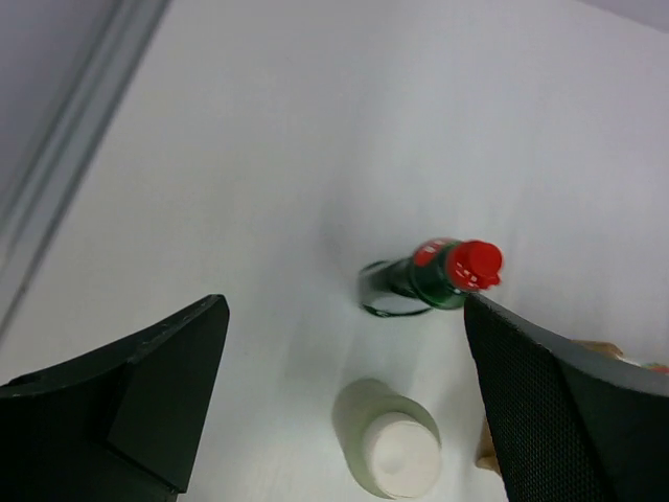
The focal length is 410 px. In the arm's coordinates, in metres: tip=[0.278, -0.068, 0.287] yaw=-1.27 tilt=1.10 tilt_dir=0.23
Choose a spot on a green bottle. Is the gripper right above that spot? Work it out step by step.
Green bottle: pixel (446, 269)
Going straight down, the gripper lands at: (308, 331)
Error right in the image: about 0.075 m
Error up in the image: about 0.031 m
Image right, in the arm's axes = (cos(yaw), sin(yaw)) = (cos(-1.27), sin(-1.27)) = (0.296, -0.955)
Image up, in the arm's axes = (-sin(yaw), cos(yaw)) = (0.955, 0.296)
Move = error right * image right + error up * image up = 0.075 * (0.296, -0.955) + 0.031 * (0.955, 0.296) = (0.052, -0.062) m
Target = tip + move = (0.278, -0.068) + (0.052, -0.062) = (0.330, -0.130) m
Distance to move = sqrt(0.052^2 + (-0.062)^2) = 0.081 m
Lined up (within 0.02 m)? 0.081 >= 0.02, so no
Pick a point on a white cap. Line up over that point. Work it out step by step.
White cap: pixel (400, 449)
Going straight down, the gripper lands at: (308, 331)
Error right in the image: about 0.051 m
Error up in the image: about -0.078 m
Image right, in the arm's axes = (cos(yaw), sin(yaw)) = (cos(-1.27), sin(-1.27)) = (0.296, -0.955)
Image up, in the arm's axes = (-sin(yaw), cos(yaw)) = (0.955, 0.296)
Move = error right * image right + error up * image up = 0.051 * (0.296, -0.955) + (-0.078) * (0.955, 0.296) = (-0.059, -0.072) m
Target = tip + move = (0.278, -0.068) + (-0.059, -0.072) = (0.219, -0.140) m
Distance to move = sqrt((-0.059)^2 + (-0.072)^2) = 0.093 m
Lined up already (within 0.02 m)? 0.093 >= 0.02, so no
